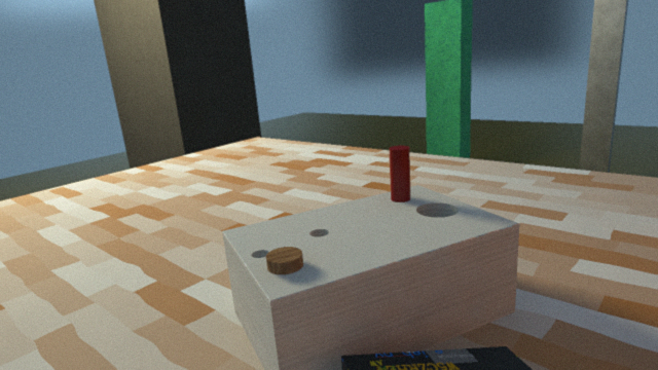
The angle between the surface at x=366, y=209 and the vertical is 90°.
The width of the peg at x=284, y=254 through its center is 2.3 cm.
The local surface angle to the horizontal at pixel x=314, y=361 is 90°.
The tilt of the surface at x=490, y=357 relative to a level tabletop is 14°.
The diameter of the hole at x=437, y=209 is 3.4 cm.
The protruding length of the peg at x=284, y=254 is 0.8 cm.
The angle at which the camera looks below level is 17°.
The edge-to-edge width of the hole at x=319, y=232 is 1.5 cm.
